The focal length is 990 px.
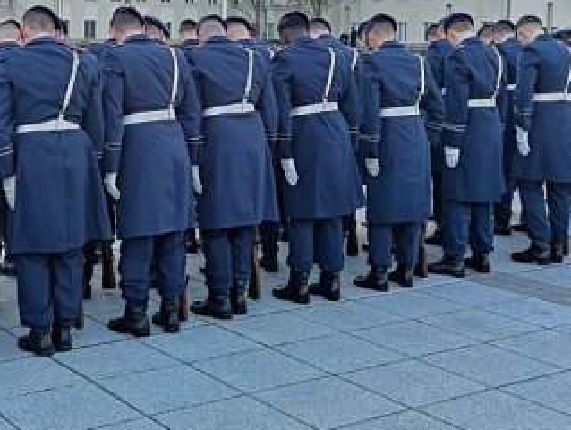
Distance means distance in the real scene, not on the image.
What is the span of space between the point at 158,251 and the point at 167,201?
402mm

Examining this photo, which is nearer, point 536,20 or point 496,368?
point 496,368

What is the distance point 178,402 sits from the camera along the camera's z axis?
5216 millimetres

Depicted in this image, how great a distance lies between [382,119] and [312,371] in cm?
263

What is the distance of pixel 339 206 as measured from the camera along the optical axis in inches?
289

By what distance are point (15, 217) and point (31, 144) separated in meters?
0.45

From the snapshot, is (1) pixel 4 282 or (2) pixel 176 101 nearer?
(2) pixel 176 101

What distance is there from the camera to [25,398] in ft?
17.0

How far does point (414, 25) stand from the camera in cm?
5515

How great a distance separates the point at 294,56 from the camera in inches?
289

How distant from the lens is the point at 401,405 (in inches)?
208

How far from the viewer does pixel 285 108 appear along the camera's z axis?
23.7ft

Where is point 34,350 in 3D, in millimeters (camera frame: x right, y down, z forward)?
(-1520, 818, 5973)

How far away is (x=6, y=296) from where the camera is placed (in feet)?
24.3

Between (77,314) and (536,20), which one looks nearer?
(77,314)

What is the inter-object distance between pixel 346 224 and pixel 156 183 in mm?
2975

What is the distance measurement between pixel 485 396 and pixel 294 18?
3399mm

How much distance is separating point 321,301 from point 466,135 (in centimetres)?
201

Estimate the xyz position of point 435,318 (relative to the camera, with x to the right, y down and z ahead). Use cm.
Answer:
(102, 70, 702)

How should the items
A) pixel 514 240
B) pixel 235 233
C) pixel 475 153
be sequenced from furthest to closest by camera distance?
pixel 514 240, pixel 475 153, pixel 235 233

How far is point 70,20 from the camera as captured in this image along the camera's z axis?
58.7 m

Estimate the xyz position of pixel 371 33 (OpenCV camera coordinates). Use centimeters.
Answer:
(69, -147, 796)

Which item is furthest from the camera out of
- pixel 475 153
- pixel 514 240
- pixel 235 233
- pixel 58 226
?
pixel 514 240
